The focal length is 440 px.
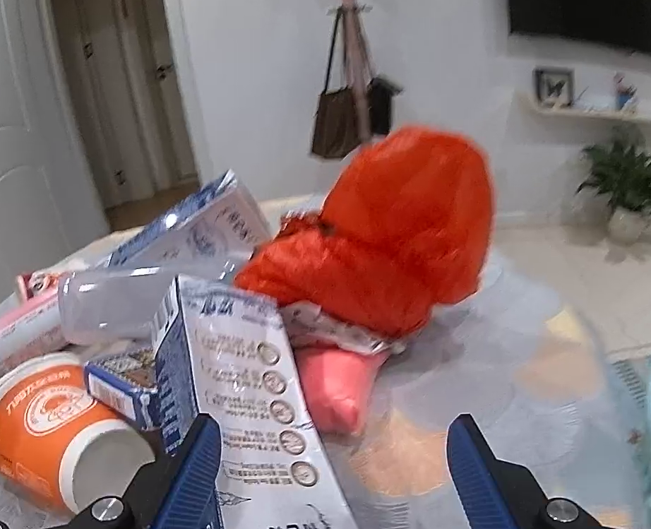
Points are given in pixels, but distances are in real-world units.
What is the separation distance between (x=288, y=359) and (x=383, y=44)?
172.1 centimetres

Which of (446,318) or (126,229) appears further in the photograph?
(126,229)

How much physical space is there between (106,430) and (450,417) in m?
0.166

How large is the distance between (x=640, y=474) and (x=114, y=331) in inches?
11.79

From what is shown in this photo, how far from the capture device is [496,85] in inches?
64.97

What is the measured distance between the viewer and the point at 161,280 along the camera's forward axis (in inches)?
9.92

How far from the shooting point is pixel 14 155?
5.019ft

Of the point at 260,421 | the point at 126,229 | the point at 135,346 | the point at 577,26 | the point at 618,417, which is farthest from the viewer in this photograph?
the point at 126,229

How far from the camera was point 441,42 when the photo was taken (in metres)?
1.577

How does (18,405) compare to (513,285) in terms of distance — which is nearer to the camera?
(18,405)

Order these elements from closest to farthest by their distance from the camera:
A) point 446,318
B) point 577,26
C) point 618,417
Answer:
1. point 618,417
2. point 446,318
3. point 577,26

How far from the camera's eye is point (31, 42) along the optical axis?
1.639m

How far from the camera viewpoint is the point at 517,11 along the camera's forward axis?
1434 millimetres

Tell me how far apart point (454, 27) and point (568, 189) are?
3.059 ft

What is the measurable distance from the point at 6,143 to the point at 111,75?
166.9cm

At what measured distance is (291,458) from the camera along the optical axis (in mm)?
141

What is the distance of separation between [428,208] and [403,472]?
11.9 centimetres

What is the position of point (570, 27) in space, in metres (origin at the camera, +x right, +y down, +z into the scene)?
(1.012, -1.052, 1.437)

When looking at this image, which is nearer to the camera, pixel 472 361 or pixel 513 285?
pixel 472 361

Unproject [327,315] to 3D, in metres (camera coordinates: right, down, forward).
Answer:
(0.001, 0.023, 0.200)

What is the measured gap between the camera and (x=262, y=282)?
0.199 meters

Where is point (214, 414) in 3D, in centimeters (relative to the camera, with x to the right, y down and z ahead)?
(-3.8, 5.0, 13.9)

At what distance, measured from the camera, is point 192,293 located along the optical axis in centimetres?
17.1
